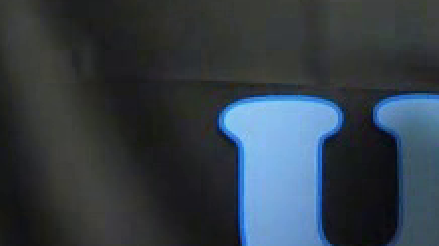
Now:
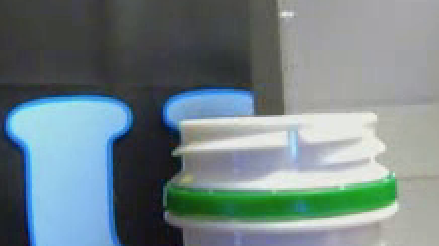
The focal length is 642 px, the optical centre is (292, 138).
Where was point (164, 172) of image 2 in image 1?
[375, 171]
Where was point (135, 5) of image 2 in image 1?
[344, 6]
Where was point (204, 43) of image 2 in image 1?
[415, 48]
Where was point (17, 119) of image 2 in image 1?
[230, 116]
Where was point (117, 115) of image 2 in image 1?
[329, 116]
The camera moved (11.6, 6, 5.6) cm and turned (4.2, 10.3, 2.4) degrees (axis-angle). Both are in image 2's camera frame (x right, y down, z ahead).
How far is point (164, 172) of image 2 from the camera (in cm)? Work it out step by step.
In image 1: (375, 171)
Lens distortion: too large to triangulate
Depth by eye ≈ 74.8 cm
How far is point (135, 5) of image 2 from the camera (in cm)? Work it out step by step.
In image 1: (344, 6)
Lens distortion: too large to triangulate
Depth by eye ≈ 77.9 cm
